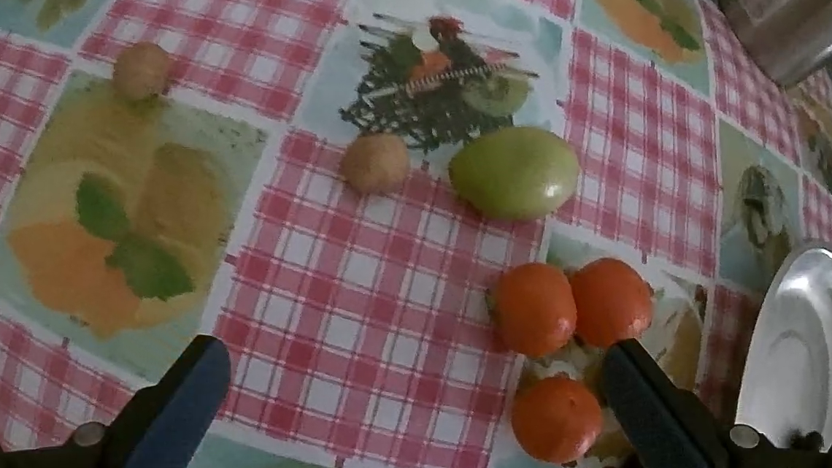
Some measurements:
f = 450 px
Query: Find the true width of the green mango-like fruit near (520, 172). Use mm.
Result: Probably around 36 mm.
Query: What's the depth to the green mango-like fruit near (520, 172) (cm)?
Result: The depth is 16.4 cm.
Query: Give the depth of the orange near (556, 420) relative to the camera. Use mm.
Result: It's roughly 149 mm from the lens.
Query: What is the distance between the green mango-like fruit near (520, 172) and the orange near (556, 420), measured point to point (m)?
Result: Around 0.095 m, point to point.
